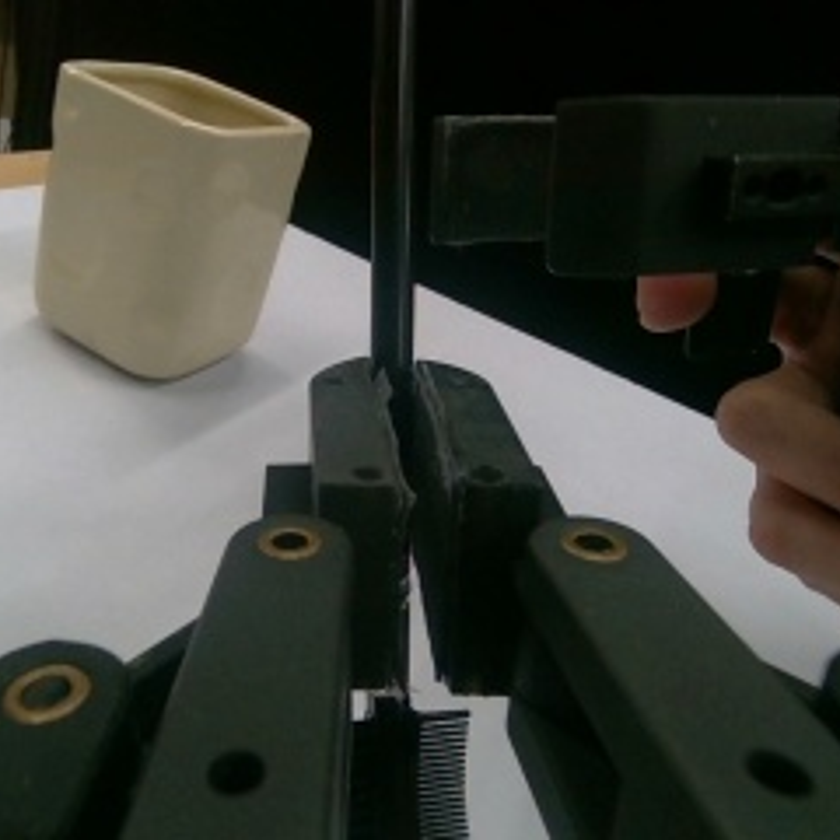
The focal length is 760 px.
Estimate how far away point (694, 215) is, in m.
0.118
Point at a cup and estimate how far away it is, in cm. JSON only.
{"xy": [176, 155], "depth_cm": 26.8}
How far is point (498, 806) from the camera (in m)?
0.198
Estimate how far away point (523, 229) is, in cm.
18.1
